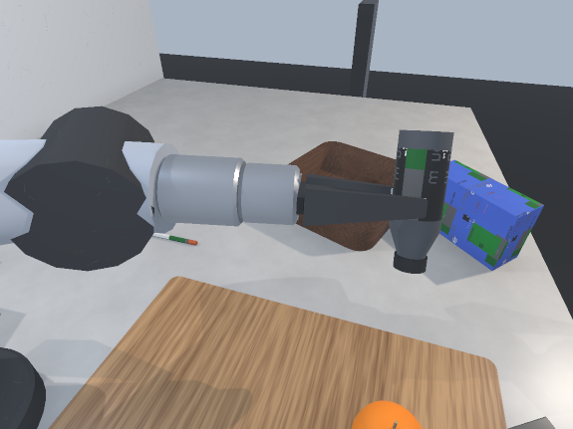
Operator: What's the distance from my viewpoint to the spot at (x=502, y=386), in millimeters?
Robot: 373
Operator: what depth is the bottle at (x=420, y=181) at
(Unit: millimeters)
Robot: 290
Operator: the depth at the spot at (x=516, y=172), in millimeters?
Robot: 2235
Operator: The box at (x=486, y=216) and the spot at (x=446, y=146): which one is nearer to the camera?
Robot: spot at (x=446, y=146)
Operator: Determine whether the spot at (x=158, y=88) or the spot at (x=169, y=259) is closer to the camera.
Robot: spot at (x=169, y=259)
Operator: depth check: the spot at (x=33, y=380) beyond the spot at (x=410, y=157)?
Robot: yes
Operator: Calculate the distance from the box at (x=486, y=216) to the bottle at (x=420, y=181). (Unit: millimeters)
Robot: 266
